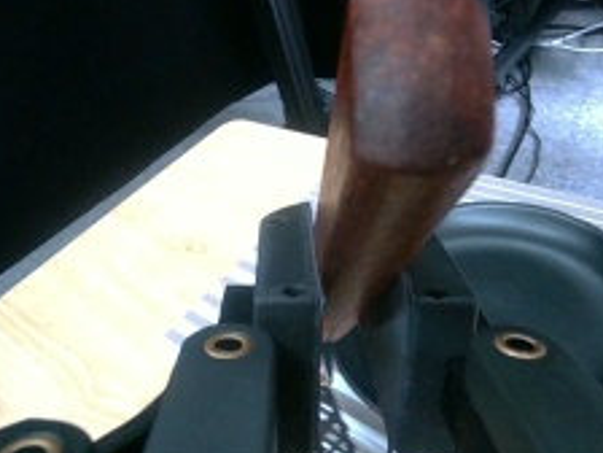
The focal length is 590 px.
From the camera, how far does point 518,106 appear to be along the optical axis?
167.0 centimetres

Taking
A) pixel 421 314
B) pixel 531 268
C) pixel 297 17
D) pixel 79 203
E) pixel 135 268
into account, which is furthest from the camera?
pixel 297 17

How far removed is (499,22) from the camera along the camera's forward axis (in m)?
1.81

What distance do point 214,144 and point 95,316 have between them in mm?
271

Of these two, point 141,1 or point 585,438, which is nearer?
point 585,438

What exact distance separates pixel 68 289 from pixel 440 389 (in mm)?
544

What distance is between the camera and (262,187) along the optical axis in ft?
2.02

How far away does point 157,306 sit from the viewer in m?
0.51

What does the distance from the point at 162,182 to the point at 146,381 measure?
11.01 inches

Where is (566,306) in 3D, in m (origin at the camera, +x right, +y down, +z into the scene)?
(0.180, 0.054, 0.402)

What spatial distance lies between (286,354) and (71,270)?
1.833 feet

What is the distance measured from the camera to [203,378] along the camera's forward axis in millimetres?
64

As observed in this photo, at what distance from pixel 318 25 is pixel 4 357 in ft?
4.67

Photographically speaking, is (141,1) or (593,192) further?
(593,192)

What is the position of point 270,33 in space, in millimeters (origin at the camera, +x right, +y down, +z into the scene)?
(-84, -516, 1566)

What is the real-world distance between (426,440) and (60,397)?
44.5 cm

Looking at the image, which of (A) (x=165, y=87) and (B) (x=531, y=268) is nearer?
(B) (x=531, y=268)

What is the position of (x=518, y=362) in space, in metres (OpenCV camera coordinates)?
(0.025, 0.016, 0.068)

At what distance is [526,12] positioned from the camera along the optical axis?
182.2 cm

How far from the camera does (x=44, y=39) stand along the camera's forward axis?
991 millimetres

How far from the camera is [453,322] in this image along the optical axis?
77 mm

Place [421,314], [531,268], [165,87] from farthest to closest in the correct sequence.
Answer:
[165,87] → [531,268] → [421,314]

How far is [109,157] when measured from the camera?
1141 millimetres
